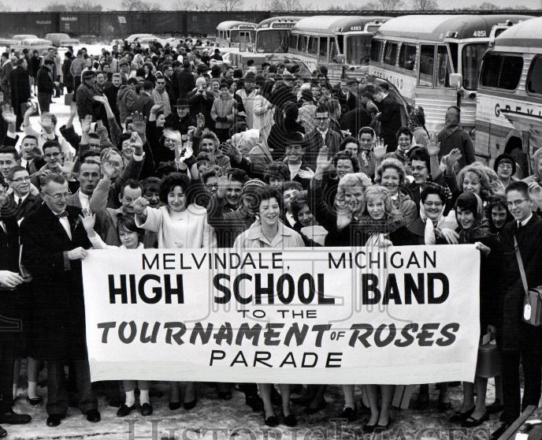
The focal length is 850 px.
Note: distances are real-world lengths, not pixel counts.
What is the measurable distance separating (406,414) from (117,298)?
241cm

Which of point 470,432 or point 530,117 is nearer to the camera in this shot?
point 470,432

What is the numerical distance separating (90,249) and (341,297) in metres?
1.95

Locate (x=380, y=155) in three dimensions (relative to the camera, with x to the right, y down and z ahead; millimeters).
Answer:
(1309, -770, 10179)

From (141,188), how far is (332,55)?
17.2m

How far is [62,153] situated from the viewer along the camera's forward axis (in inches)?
364

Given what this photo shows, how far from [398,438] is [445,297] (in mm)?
1086

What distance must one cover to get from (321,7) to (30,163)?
736cm

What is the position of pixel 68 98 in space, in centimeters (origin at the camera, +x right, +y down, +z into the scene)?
(-638, -385, 2709)

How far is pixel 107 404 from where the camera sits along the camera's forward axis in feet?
22.9

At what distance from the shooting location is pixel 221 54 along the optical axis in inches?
1134

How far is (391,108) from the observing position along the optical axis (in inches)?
547

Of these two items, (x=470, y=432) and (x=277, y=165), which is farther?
(x=277, y=165)

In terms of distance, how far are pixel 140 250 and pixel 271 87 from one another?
10.2m

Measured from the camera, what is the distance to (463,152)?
10.8 meters

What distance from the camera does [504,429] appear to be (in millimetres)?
6124

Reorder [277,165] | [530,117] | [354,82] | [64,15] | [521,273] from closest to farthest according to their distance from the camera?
[521,273] < [277,165] < [530,117] < [354,82] < [64,15]

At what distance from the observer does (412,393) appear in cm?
683

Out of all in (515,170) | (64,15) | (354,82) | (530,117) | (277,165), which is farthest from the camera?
(64,15)

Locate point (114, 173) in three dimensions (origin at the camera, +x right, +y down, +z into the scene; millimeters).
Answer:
(-1396, -419, 7655)

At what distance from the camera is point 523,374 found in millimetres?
6684

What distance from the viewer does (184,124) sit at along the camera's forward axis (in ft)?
42.9

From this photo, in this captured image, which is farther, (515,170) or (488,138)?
(488,138)
